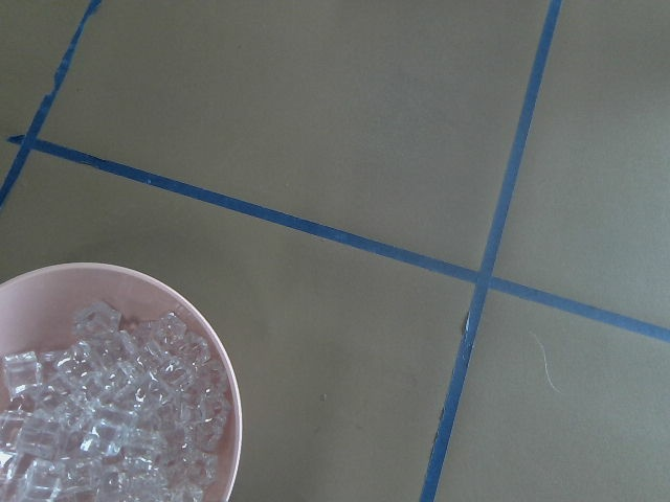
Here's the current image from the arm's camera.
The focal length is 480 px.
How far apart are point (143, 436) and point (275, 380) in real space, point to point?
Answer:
99 millimetres
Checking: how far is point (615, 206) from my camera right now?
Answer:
401 millimetres
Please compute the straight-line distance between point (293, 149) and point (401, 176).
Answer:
94 millimetres
